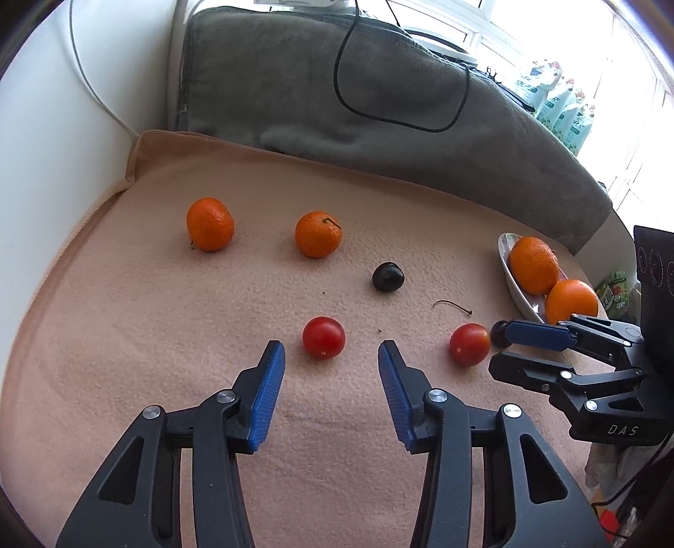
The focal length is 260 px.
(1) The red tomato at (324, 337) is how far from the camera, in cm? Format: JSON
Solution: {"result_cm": 14.3}
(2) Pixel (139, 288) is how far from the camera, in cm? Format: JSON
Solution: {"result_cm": 14.4}
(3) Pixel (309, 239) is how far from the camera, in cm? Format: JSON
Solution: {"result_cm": 19.2}
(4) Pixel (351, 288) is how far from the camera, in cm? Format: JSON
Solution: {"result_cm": 19.5}
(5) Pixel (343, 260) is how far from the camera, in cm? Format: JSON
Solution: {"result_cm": 21.3}
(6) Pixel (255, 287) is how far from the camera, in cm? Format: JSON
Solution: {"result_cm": 17.3}
